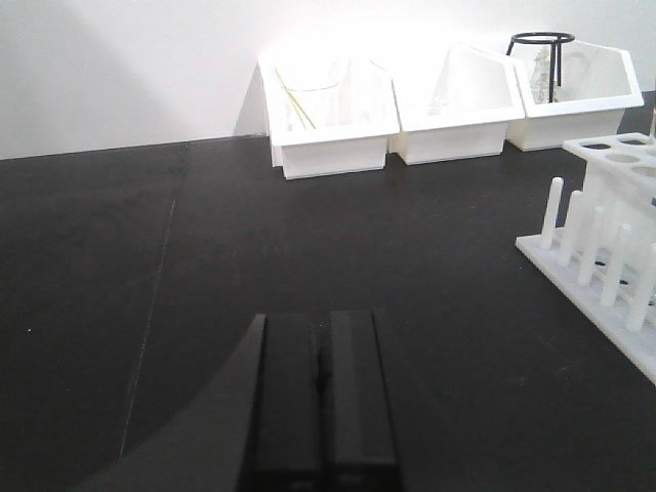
Give me the depth of the spot at pixel [382, 129]. Tell me briefly.
=> About 60.5 centimetres from the camera.
Please tell me whether the spot at pixel [185, 435] or the spot at pixel [378, 24] is farther from the camera. Tell me briefly.
=> The spot at pixel [378, 24] sits farther back.
Please identify which of the spot at pixel [287, 472] and the white rack @ [587, 242] is nearest the camera. Tell me briefly.
=> The spot at pixel [287, 472] sits closer.
When you look at this photo, can you tell me which of the two, the spot at pixel [499, 369] or the spot at pixel [62, 38], is positioned farther away from the camera that took it? Tell me briefly.
=> That's the spot at pixel [62, 38].
So how far away from us is the spot at pixel [587, 293] in this picture? Tell me briefly.
=> Looks like 38.1 centimetres.
Please estimate how far the spot at pixel [378, 24] lies from the white rack @ [587, 242]. Tell me briefly.
=> Estimated: 51.7 centimetres.
Judging from the image, how far is the spot at pixel [62, 38] from the spot at pixel [185, 435]? Tell me briefly.
=> The distance is about 78.8 centimetres.
